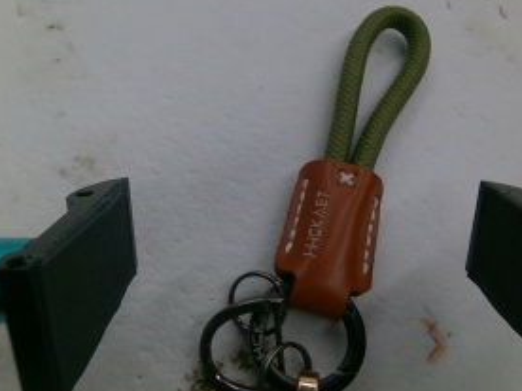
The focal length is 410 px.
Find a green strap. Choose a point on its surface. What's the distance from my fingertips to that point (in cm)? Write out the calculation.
Where the fingertips would meet: at (298, 202), depth ≈ 11.2 cm
Green strap: at (392, 17), depth ≈ 13.8 cm
Ahead = object depth − fingertip depth = 13.8 − 11.2 = 2.6 cm
Right of the fingertips ≈ 3.4 cm
Down from the fingertips ≈ -6.1 cm
Total distance = √(ahead² + right² + down²) = √(2.6² + 3.4² + (-6.1)²) = 7.5 cm
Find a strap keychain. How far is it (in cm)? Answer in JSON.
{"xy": [326, 248], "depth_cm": 9.9}
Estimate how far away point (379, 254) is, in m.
0.113
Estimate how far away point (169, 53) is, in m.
0.136
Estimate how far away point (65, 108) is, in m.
0.125
